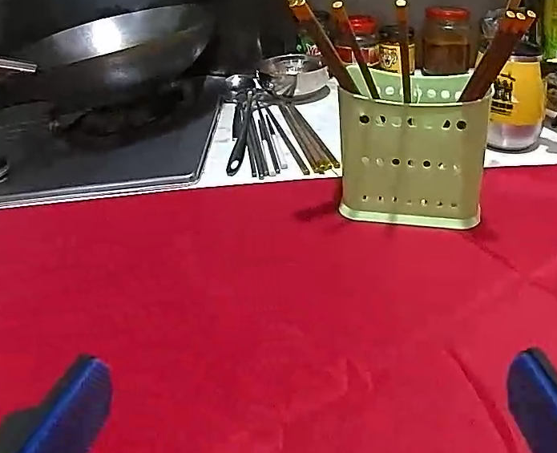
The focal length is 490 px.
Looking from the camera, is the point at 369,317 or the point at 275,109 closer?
the point at 369,317

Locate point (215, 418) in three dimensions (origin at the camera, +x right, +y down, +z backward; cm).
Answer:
(-4.3, 12.8, -31.2)

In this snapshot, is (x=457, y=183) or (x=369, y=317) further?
(x=457, y=183)

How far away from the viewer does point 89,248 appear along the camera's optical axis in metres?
0.489

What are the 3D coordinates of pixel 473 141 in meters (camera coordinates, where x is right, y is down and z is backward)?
(0.173, -0.076, -0.414)

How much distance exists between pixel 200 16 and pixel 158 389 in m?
0.644

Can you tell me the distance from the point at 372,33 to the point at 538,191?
0.468 meters

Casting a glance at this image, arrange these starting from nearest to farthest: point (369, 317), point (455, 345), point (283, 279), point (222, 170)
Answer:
point (455, 345), point (369, 317), point (283, 279), point (222, 170)

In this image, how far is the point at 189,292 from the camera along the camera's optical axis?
1.383 feet

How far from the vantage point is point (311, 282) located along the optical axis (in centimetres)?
41.8

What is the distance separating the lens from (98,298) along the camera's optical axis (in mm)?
422

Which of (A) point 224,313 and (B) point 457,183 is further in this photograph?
(B) point 457,183

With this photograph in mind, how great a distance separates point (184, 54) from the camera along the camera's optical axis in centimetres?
65.3

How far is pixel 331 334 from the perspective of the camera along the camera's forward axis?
1.205 feet

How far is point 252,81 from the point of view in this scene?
849 mm

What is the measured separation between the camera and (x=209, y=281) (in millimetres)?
432

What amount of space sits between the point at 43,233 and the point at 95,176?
12.3 centimetres

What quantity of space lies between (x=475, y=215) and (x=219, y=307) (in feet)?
0.859

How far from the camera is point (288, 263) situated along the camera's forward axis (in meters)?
0.444

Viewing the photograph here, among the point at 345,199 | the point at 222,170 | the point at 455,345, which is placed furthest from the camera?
the point at 222,170

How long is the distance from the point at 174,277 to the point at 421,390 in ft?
0.779

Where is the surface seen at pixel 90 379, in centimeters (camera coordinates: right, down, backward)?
(-4.3, 3.5, -10.3)

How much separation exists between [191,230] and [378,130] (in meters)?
0.211
